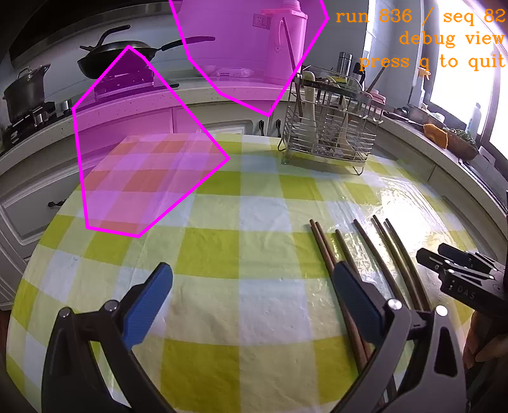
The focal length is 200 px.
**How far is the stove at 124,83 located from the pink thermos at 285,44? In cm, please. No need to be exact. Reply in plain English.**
The 3D distance between the stove at 124,83 and the pink thermos at 285,44 comes to 54 cm.

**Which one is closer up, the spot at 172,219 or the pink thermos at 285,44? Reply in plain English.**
Of the spot at 172,219 and the pink thermos at 285,44, the one in front from the camera's view is the spot at 172,219.

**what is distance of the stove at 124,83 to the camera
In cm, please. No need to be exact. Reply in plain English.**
In camera coordinates, the stove at 124,83 has a depth of 43 cm.

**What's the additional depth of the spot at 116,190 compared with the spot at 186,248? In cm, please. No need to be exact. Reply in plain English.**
The distance from the camera to the spot at 116,190 exceeds that to the spot at 186,248 by 5 cm.

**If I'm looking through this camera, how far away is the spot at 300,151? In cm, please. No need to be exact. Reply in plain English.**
Measured from the camera, the spot at 300,151 is 30 cm away.

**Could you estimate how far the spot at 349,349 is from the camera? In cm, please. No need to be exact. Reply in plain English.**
In this image, the depth of the spot at 349,349 is roughly 11 cm.

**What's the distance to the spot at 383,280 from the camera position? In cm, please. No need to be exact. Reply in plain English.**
The range from the camera to the spot at 383,280 is 17 cm.

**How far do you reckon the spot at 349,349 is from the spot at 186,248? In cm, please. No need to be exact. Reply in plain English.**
The spot at 186,248 lies at a distance from the spot at 349,349 of about 17 cm.

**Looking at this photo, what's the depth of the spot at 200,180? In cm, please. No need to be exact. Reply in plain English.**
The distance from the camera to the spot at 200,180 is 26 cm.

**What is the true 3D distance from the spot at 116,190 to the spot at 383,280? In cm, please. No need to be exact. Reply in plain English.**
The spot at 116,190 and the spot at 383,280 sit about 36 cm from each other.

